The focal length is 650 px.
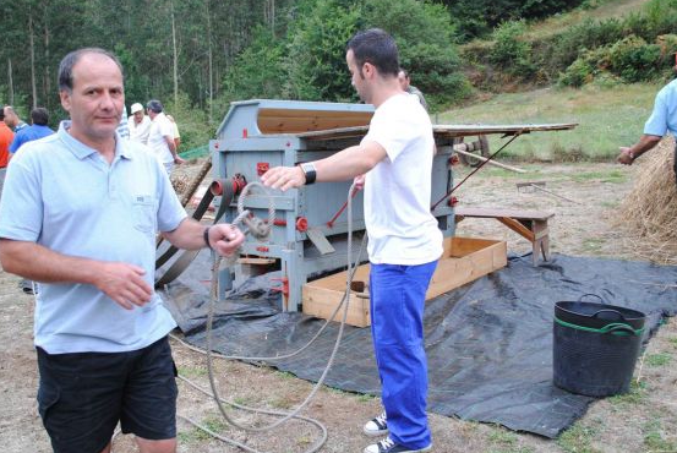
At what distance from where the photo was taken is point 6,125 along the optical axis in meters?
9.35

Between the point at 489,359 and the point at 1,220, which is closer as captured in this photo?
the point at 1,220

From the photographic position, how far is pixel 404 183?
3.16 metres

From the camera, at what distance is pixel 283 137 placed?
18.8ft

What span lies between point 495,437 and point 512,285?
317 cm

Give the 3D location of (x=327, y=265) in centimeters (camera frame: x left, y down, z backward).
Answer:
(11, 37, -623)

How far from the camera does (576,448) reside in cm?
352

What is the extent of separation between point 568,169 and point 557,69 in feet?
78.3

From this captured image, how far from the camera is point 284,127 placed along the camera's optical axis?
6853mm

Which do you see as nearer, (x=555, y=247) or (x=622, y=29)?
(x=555, y=247)

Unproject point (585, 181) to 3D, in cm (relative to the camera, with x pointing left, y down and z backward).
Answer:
(-507, -91, -1348)

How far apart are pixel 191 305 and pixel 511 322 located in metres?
3.07

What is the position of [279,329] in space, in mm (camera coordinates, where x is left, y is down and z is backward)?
(506, 891, -5539)

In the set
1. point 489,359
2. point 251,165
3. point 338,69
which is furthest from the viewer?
point 338,69

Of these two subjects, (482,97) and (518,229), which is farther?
(482,97)

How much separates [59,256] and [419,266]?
1737 mm

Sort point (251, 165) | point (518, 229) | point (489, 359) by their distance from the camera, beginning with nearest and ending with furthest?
point (489, 359) → point (251, 165) → point (518, 229)

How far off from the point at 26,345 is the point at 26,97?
1749 inches

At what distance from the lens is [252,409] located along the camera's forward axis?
4049 mm

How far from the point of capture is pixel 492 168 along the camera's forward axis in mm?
16704

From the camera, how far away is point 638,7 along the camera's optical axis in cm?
4333

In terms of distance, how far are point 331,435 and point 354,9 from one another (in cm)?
3304

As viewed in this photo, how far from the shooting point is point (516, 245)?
29.3 feet
